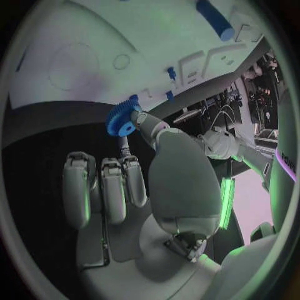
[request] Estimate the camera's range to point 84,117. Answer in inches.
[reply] Maybe 6.8 inches.
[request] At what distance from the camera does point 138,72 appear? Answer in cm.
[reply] I'd estimate 12.5 centimetres.
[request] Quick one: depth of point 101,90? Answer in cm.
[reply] Estimated at 12.2 centimetres.
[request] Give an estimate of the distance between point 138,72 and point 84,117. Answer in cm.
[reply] Approximately 15.7 centimetres.
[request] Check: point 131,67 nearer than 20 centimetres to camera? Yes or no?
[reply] Yes.
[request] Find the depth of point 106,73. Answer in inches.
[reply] 3.8 inches or so.
